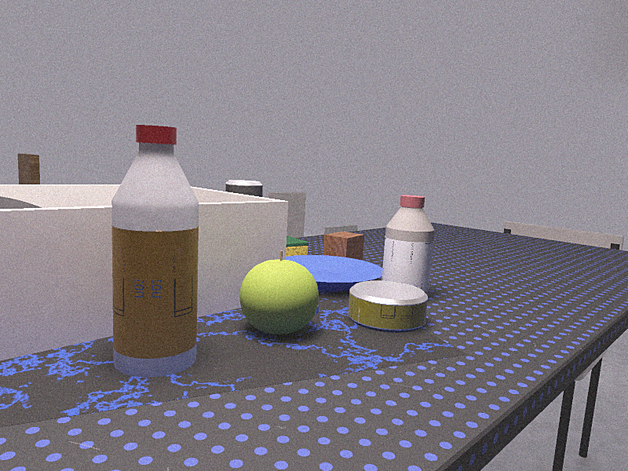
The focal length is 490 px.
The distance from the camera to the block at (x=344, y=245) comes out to 76.2 cm.
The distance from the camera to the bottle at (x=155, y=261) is 36.0 cm.
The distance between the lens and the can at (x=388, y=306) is 49.1 cm.
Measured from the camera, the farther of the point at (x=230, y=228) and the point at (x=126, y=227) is the point at (x=230, y=228).
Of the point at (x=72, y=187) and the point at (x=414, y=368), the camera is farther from the point at (x=72, y=187).
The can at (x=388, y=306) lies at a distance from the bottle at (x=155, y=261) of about 23.9 cm.
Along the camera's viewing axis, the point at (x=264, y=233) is 56.1 cm out.
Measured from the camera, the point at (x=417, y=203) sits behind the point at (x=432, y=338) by 10.9 cm.
